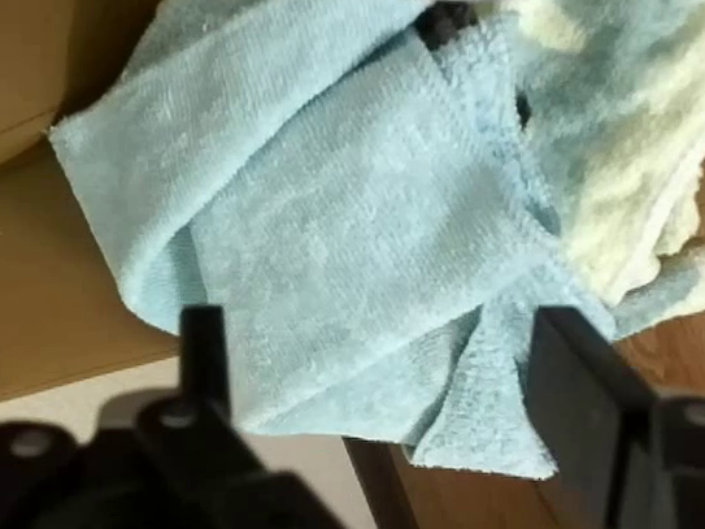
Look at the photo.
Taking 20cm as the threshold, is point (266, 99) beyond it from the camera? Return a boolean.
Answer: True
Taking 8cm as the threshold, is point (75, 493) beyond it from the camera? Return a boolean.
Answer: True
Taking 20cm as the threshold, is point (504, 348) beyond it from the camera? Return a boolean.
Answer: True
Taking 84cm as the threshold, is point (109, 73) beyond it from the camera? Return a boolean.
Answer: False
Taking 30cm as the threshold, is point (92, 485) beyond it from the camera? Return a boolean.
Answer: False
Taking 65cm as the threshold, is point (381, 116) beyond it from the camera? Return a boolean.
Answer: False
